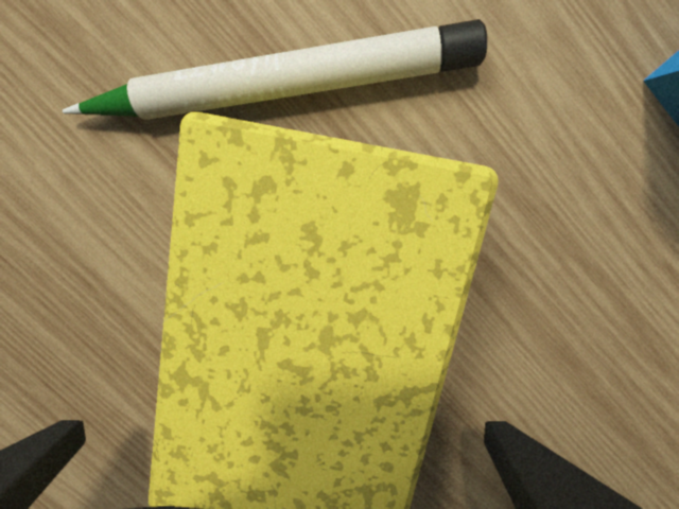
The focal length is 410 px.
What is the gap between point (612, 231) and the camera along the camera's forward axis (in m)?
0.12

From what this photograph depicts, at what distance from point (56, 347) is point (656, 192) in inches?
7.66

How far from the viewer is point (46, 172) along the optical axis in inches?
4.93

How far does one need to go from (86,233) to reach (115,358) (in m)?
0.04

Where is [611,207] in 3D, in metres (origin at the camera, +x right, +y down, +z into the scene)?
(0.078, -0.014, 0.117)

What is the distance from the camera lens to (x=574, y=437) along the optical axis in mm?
134

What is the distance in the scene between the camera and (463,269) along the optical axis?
90 mm

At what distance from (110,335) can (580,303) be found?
152 mm

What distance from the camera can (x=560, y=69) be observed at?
11.0 cm

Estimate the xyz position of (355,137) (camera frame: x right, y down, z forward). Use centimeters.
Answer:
(0.5, -3.4, 11.7)

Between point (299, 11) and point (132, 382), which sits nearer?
point (299, 11)

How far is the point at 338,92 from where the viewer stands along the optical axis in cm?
11.5

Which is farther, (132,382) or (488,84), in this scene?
(132,382)

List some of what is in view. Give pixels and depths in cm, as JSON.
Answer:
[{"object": "sponge", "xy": [308, 316], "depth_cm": 9.5}, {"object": "pen", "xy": [295, 72], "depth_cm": 10.4}]

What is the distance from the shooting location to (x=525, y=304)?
0.411 ft

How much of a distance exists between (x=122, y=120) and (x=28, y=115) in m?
0.03

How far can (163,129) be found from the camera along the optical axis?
0.12 m
